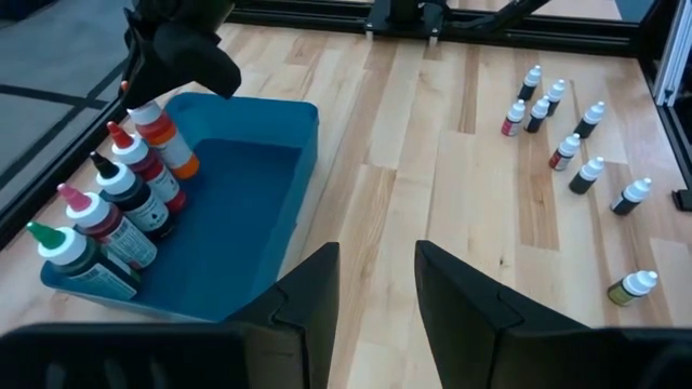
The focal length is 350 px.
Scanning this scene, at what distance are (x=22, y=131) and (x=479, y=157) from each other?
2.430 meters

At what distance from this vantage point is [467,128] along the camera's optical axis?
460 millimetres

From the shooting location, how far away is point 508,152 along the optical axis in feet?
1.414

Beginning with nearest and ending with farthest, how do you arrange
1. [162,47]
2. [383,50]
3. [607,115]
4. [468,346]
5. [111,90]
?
[468,346], [162,47], [607,115], [383,50], [111,90]

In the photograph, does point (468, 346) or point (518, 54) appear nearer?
point (468, 346)

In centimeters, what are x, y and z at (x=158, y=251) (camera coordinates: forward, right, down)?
(37.1, -20.2, 5.7)

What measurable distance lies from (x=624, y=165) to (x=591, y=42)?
0.796ft

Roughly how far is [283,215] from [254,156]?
0.152 metres

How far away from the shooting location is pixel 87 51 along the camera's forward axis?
2.347 meters

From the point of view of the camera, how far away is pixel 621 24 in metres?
0.542

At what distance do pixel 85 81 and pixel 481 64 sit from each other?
8.113 feet

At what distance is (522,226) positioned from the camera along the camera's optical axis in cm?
36.9

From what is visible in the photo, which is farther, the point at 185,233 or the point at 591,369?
the point at 185,233

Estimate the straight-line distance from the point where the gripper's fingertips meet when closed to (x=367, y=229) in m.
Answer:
0.268

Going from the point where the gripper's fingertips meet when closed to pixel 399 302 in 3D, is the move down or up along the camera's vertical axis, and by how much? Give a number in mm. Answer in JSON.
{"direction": "down", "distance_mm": 79}

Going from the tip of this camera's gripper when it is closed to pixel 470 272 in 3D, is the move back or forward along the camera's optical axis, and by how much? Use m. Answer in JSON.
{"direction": "back", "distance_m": 0.029}

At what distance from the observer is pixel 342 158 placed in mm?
440

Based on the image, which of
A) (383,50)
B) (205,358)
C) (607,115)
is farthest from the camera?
(383,50)

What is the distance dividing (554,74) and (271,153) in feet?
1.417

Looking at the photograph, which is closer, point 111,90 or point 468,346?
point 468,346

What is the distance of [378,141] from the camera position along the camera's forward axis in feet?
1.488

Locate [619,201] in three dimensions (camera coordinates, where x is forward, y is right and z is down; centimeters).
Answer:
(36.5, 28.5, 0.4)

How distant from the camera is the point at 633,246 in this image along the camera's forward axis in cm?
34.9

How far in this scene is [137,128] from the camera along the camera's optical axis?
1.129 feet

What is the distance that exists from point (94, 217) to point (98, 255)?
0.032 m

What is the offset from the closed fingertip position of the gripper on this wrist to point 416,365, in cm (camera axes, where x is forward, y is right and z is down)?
(18.5, 4.8, 12.3)

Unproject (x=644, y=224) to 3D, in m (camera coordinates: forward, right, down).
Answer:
(0.363, 0.311, 0.028)
